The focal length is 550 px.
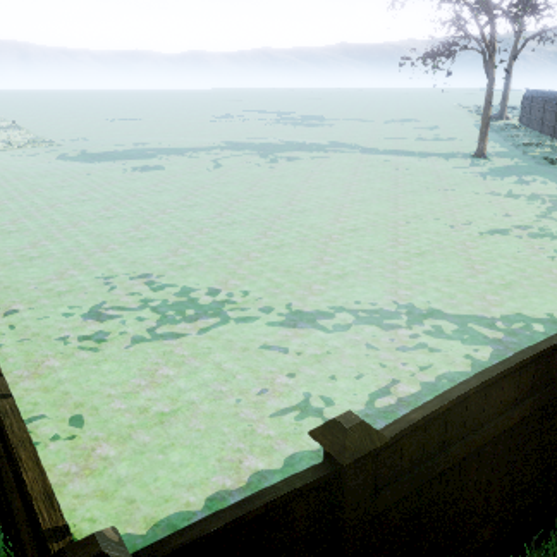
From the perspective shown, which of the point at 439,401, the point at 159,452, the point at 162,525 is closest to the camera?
the point at 439,401

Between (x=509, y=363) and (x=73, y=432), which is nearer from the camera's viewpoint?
(x=509, y=363)

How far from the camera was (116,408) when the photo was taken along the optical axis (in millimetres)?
7881

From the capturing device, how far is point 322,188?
67.4 ft

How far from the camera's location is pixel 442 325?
9.81m

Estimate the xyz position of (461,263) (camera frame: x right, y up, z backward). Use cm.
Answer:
(442, 36, -1275)

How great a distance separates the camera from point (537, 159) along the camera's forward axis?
90.4 feet

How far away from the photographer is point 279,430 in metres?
7.25

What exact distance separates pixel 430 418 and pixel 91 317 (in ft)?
26.9

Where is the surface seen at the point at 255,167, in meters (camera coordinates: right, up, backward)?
(-0.93, 5.00, -24.52)

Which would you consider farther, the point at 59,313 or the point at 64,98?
the point at 64,98

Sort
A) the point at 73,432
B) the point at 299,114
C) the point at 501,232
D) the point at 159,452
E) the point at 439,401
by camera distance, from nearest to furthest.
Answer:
the point at 439,401, the point at 159,452, the point at 73,432, the point at 501,232, the point at 299,114

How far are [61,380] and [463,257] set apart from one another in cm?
920

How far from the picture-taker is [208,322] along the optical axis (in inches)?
402

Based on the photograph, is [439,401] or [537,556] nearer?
[439,401]

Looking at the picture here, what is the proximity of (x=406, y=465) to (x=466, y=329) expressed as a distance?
661 centimetres

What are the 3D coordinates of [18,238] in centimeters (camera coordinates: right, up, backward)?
(-659, 111, -1509)

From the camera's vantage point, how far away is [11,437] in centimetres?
344

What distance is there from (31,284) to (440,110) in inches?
2137

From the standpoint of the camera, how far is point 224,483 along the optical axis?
6427mm

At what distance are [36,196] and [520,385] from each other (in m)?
18.5

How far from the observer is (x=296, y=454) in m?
6.80

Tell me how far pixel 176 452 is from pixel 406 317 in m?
5.01
